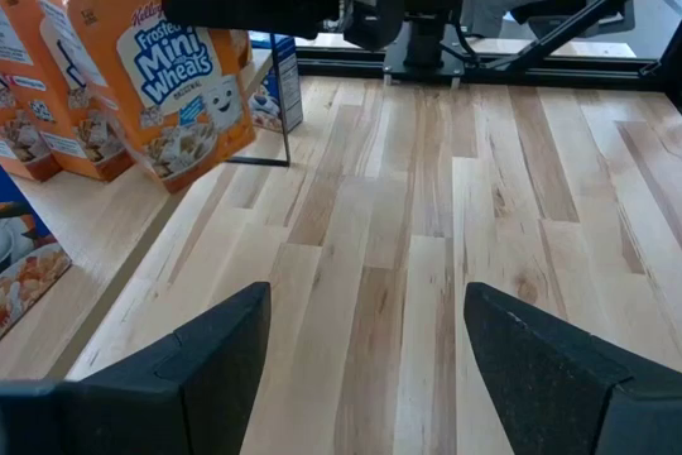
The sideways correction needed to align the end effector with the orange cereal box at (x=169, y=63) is 9.8 cm to the left.
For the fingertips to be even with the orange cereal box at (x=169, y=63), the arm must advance 13.3 cm.
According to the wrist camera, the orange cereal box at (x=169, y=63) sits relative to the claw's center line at 6.5 cm up.
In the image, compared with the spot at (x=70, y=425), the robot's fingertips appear higher.
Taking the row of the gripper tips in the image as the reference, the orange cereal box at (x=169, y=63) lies above it.
